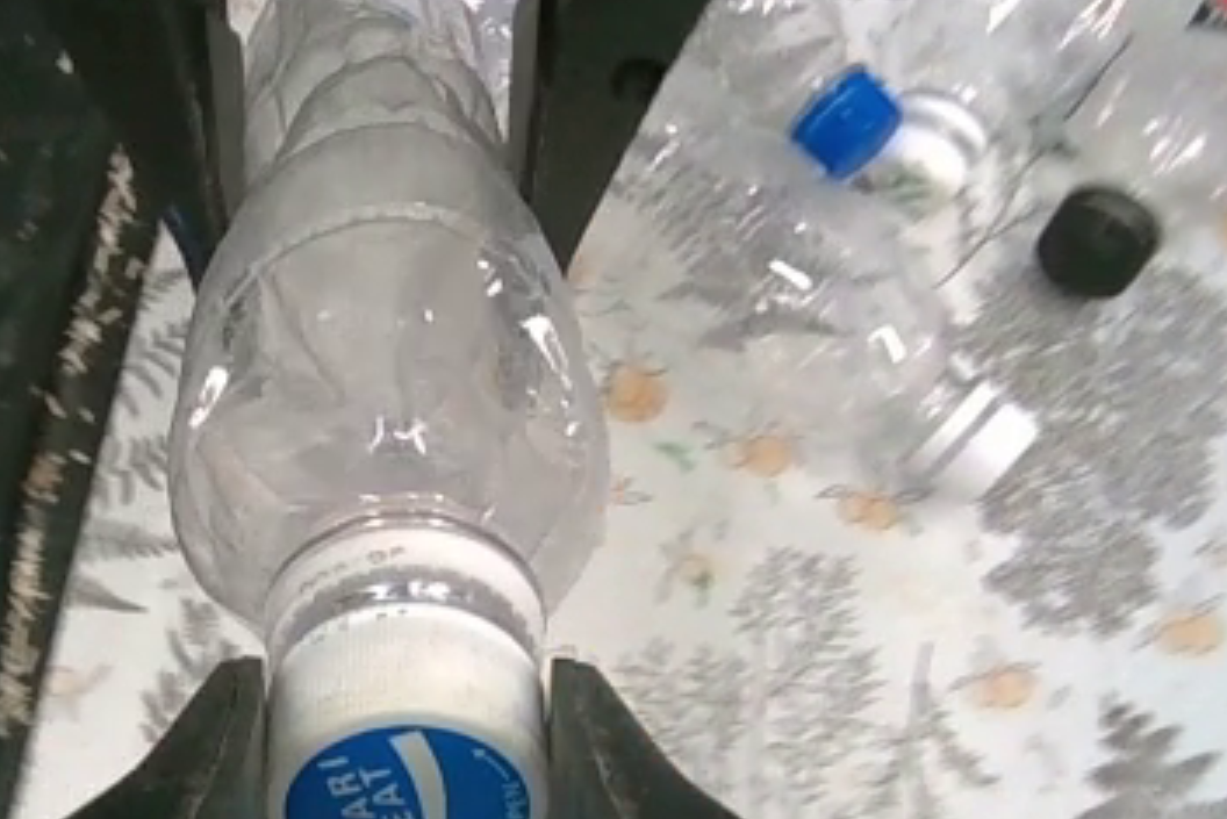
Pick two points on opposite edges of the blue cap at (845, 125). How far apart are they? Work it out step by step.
Real size ≈ 2.8 cm
Endpoints: (814, 157), (883, 88)
Size in pixels = √((883 - 814)² + (157 - 88)²) = 98 px
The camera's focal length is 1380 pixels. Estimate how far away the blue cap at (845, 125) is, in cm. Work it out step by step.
Distance from the camera = focal length · real size / size in pixels = 1380 · 2.8 / 98 = 39.4 cm
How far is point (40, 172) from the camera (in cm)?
44.8
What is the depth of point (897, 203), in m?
0.43
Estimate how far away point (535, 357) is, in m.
0.17
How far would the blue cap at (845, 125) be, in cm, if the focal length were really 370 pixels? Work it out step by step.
Distance from the camera = focal length · real size / size in pixels = 370 · 2.8 / 98 = 10.6 cm
